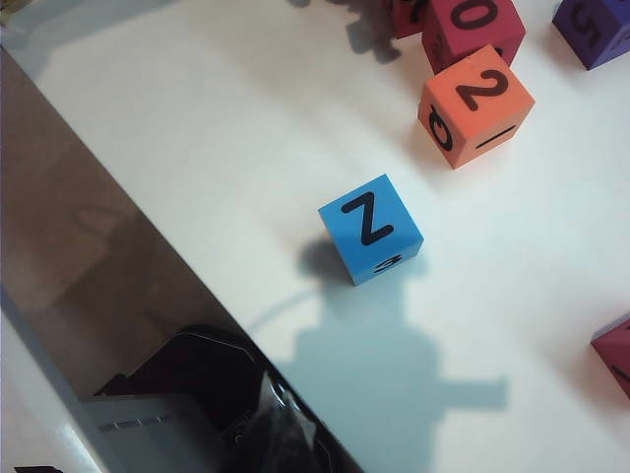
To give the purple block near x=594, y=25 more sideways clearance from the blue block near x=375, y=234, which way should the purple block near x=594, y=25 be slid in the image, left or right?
Right.
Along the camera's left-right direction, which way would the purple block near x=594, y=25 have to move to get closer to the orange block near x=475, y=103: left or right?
Left.
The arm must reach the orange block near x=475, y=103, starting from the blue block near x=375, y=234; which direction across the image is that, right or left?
Right.
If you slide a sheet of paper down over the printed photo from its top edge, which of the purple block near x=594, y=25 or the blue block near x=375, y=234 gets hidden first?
The purple block.
